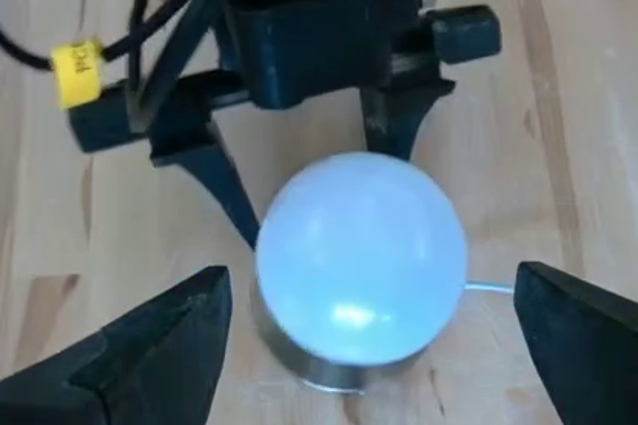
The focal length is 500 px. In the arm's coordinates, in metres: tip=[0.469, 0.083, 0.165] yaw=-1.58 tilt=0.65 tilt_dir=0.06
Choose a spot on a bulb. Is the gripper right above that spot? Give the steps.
Bulb: pixel (361, 256)
Going straight down, the gripper lands at: (379, 307)
Error right in the image: about -0.004 m
Error up in the image: about 0.013 m
Image right, in the arm's axes = (cos(yaw), sin(yaw)) = (cos(-1.58), sin(-1.58)) = (-0.009, -1.000)
Image up, in the arm's axes = (-sin(yaw), cos(yaw)) = (1.000, -0.009)
Move = error right * image right + error up * image up = -0.004 * (-0.009, -1.000) + 0.013 * (1.000, -0.009) = (0.013, 0.004) m
Goal = tip + move = (0.469, 0.083) + (0.013, 0.004) = (0.482, 0.087) m
Distance to move = sqrt(0.013^2 + 0.004^2) = 0.014 m
Lined up (within 0.02 m)? 0.014 < 0.02, so yes
